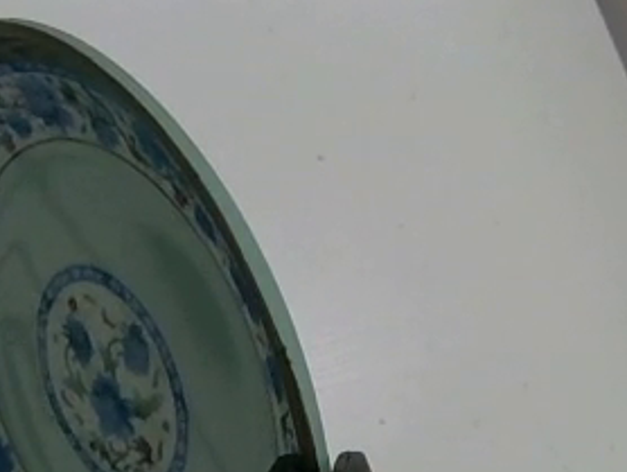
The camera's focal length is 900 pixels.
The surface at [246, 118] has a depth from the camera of 0.512 metres.
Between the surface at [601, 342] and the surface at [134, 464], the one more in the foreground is the surface at [134, 464].
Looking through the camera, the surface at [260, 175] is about 0.501 metres away.
